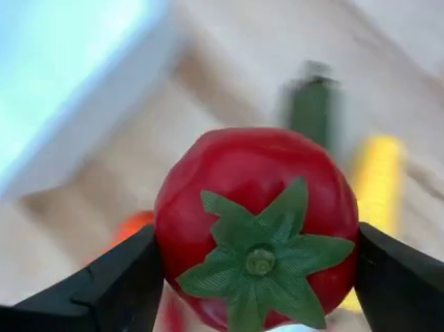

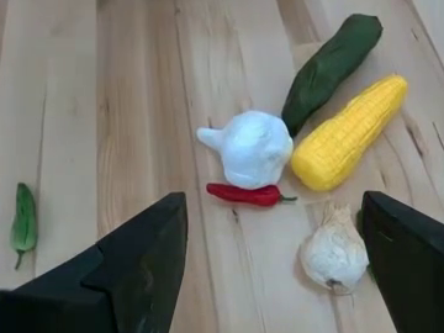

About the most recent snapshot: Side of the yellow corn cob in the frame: right.
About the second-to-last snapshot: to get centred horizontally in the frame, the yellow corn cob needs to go left.
